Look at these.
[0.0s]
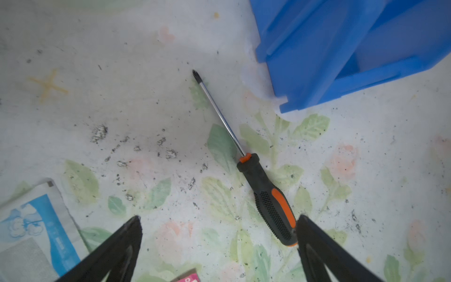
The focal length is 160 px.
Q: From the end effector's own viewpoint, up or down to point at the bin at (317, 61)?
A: up
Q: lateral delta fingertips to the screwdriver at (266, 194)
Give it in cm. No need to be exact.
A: right 5
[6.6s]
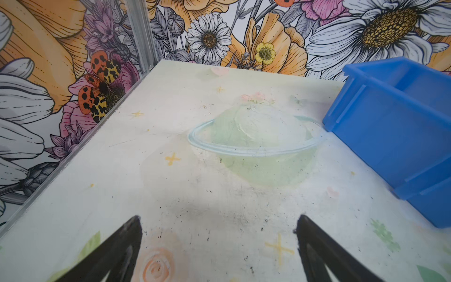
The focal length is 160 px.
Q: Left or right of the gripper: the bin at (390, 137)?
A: right
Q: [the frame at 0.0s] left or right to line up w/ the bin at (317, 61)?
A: right
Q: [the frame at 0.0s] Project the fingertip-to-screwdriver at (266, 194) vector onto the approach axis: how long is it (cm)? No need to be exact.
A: 5
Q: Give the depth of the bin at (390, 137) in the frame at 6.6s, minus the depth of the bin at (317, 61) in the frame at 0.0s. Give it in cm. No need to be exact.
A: 12
